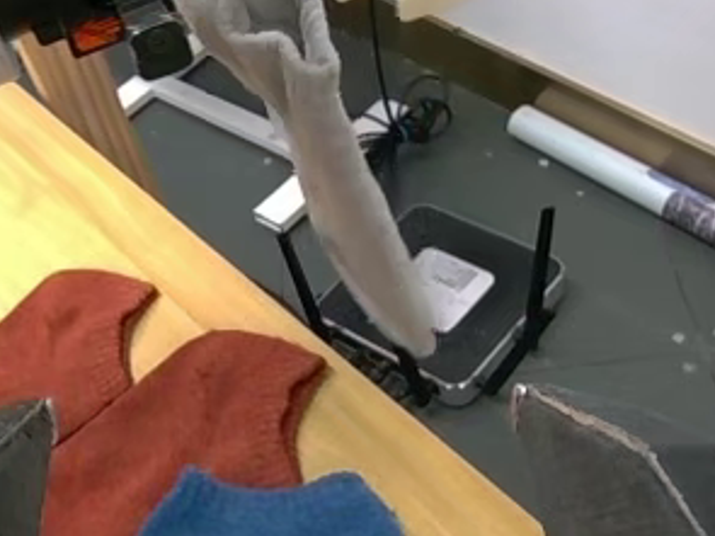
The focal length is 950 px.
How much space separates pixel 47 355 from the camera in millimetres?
423

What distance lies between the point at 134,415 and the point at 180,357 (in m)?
0.03

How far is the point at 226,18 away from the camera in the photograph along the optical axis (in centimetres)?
26.5

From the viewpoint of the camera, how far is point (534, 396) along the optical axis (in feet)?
0.33

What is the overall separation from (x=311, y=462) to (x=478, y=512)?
2.60 inches

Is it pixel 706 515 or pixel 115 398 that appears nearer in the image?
pixel 706 515

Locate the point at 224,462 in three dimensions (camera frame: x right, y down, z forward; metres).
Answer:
(-0.052, 0.075, 0.363)

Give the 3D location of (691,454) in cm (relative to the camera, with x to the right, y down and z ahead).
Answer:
(2.7, 1.5, 8.2)

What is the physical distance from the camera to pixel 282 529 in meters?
0.33

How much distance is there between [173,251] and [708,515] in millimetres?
411

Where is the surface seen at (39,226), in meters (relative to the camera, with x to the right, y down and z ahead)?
(-0.173, -0.023, 0.499)

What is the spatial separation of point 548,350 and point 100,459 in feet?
2.67

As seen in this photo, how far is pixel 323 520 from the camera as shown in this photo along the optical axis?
13.18 inches

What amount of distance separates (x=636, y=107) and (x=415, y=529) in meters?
1.01

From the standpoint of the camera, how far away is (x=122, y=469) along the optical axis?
366 millimetres

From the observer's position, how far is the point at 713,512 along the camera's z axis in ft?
0.24

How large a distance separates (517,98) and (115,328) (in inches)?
42.01

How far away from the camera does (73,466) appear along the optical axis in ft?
1.22

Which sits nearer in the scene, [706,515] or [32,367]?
[706,515]

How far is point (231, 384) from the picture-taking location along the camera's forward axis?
38.9 centimetres
